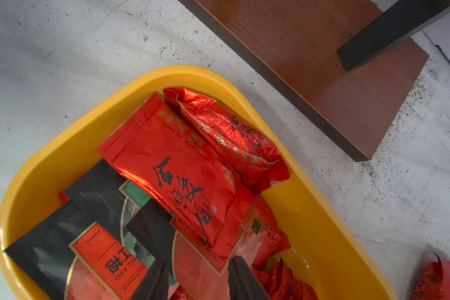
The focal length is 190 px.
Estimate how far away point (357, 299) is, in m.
0.141
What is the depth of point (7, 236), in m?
0.097
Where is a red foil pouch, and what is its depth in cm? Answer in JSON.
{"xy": [242, 145], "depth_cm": 11.7}
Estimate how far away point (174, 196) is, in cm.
11.1
